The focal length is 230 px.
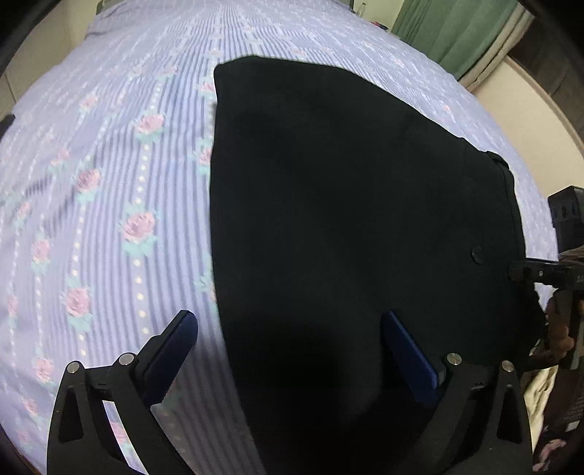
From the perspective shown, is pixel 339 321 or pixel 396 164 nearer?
pixel 339 321

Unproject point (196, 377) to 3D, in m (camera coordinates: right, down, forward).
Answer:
(-0.045, 0.064, 0.089)

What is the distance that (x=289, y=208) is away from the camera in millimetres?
115

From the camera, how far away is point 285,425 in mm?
80

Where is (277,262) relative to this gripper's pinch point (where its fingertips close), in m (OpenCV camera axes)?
(-0.005, -0.027, -0.025)

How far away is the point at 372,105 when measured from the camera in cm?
16.3

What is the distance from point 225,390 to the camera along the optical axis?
9.0cm

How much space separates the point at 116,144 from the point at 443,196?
0.250m

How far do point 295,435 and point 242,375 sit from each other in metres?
0.040

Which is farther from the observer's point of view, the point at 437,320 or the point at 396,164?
the point at 396,164

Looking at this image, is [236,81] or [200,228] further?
[236,81]

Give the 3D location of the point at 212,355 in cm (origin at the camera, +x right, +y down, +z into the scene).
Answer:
(-3.7, 5.2, 9.4)

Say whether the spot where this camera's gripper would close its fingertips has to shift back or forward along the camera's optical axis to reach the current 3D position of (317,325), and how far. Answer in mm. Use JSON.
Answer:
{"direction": "back", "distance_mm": 32}

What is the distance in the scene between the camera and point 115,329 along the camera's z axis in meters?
0.085

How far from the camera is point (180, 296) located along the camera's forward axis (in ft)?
0.329

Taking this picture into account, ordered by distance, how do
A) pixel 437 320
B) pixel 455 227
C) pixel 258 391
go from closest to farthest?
pixel 258 391
pixel 437 320
pixel 455 227

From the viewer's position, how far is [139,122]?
0.123 m

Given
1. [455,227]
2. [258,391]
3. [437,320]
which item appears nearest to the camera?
[258,391]

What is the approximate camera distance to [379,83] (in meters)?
0.213

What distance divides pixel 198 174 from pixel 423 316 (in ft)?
0.520

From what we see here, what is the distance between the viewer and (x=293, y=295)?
10.1 centimetres

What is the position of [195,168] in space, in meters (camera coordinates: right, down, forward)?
(-0.059, -0.049, 0.125)

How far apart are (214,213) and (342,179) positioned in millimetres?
77

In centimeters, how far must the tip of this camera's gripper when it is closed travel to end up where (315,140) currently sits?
10.6

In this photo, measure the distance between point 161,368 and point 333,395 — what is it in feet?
0.249

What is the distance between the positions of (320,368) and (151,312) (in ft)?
0.284

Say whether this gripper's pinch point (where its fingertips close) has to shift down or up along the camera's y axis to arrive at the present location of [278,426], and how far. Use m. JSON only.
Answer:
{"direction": "down", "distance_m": 0.049}
